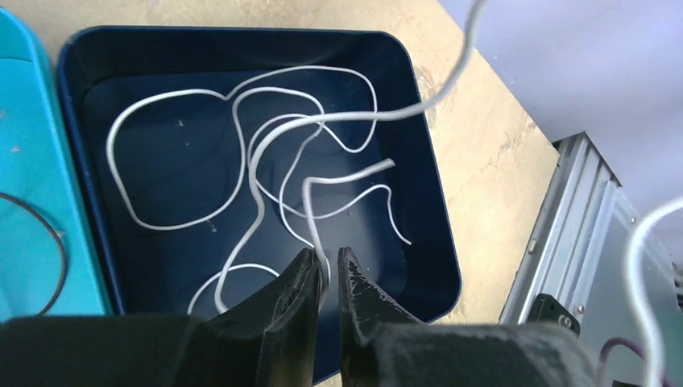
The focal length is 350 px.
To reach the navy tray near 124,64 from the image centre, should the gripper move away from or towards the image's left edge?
Towards

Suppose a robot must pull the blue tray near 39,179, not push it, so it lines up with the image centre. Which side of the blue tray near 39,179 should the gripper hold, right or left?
Right

